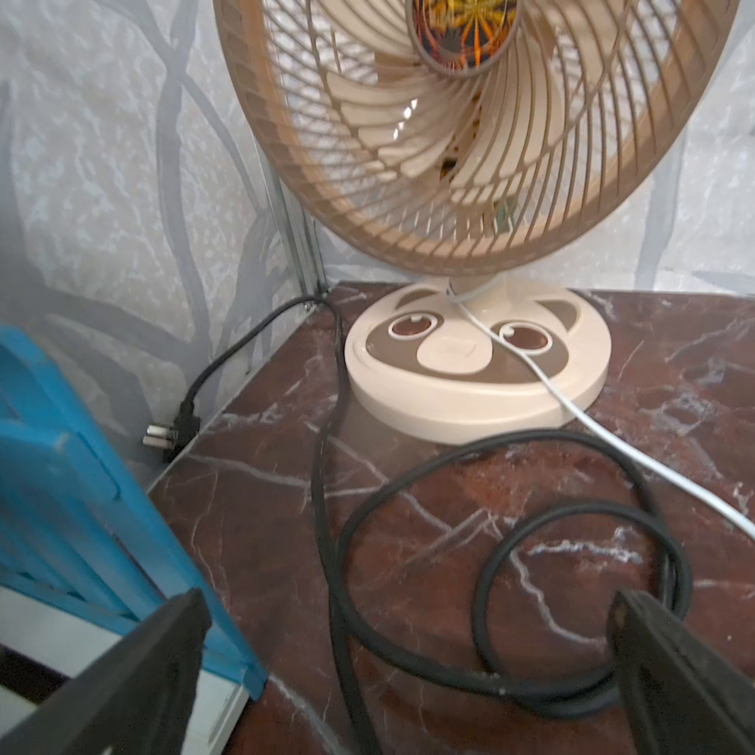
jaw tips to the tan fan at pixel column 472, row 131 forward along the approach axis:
17.8 centimeters
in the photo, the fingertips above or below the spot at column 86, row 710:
above
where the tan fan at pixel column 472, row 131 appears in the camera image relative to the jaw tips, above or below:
above
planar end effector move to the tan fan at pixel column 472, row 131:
right 3.3 centimeters, then up 9.4 centimeters
